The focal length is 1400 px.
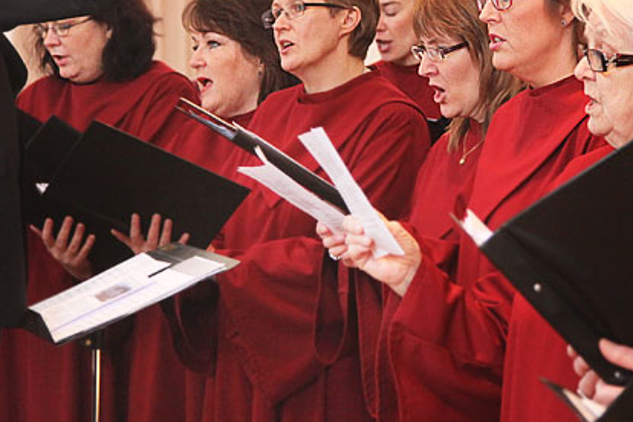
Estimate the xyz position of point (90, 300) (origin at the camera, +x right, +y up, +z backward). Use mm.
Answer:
(-579, -228, -3626)

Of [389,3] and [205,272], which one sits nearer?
[205,272]

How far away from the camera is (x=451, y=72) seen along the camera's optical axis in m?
3.76

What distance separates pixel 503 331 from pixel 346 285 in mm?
855

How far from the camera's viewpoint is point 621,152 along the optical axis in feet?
6.41

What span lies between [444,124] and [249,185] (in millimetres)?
809

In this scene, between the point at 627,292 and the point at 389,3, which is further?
the point at 389,3

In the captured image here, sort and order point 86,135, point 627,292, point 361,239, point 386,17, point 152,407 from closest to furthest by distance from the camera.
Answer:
1. point 627,292
2. point 361,239
3. point 86,135
4. point 152,407
5. point 386,17

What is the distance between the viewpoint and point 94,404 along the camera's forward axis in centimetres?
456

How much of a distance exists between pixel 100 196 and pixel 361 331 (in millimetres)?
903

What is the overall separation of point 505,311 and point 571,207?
3.87 feet

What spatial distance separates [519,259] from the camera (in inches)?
79.7

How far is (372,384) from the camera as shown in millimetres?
3734

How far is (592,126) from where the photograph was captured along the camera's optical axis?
2.89 m

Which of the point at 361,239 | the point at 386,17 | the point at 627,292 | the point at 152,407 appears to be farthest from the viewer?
the point at 386,17

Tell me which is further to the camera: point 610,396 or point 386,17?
point 386,17

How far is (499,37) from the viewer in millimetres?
3353

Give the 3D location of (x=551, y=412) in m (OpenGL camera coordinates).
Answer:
(0.48, -0.41, -2.87)

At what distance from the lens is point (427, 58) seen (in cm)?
377

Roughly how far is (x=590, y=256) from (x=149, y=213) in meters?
2.28

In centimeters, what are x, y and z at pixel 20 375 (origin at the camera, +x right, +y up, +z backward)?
(-105, -58, -501)

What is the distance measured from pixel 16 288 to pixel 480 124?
134 cm

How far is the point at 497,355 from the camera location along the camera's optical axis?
3092 millimetres
